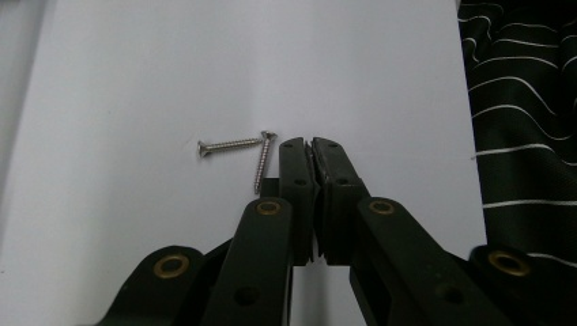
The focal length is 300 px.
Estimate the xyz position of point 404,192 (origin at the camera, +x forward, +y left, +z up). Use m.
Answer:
(0.120, -0.047, -0.012)

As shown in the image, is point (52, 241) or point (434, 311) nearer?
point (434, 311)

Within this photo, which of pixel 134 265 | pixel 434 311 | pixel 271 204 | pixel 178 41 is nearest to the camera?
pixel 434 311

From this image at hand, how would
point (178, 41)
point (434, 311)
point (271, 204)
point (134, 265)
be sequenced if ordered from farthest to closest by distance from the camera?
point (178, 41) > point (134, 265) > point (271, 204) > point (434, 311)

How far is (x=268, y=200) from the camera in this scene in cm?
7.5

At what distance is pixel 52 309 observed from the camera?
10.4 centimetres

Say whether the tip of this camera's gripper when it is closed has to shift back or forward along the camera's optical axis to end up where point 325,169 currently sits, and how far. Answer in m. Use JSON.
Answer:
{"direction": "back", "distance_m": 0.024}

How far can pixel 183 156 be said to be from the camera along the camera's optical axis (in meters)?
0.118

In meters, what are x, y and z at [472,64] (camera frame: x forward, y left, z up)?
(0.225, -0.142, 0.076)

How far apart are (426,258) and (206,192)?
0.084 metres

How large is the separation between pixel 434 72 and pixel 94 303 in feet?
0.543

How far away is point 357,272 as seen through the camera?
0.076 metres

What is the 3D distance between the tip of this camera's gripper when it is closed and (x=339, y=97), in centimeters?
3.6

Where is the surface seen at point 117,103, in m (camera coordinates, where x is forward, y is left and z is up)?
(0.121, 0.070, 0.024)

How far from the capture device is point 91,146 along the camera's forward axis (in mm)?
117

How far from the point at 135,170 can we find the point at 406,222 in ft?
0.329

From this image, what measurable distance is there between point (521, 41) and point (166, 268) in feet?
0.916

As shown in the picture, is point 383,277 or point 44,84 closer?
point 383,277

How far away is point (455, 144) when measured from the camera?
12.5 centimetres

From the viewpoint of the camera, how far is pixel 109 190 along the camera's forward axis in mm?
114

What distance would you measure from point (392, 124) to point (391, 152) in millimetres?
13

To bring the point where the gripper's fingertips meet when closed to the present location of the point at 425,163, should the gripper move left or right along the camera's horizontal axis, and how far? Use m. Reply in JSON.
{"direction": "right", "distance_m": 0.047}

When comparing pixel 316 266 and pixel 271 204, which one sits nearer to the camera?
pixel 271 204

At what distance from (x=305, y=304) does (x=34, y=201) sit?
110 mm

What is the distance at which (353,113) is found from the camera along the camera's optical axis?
0.126m

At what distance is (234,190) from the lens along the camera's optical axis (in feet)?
0.381

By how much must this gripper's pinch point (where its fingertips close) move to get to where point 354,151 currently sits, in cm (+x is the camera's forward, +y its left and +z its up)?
(1.1, -1.7, 0.7)
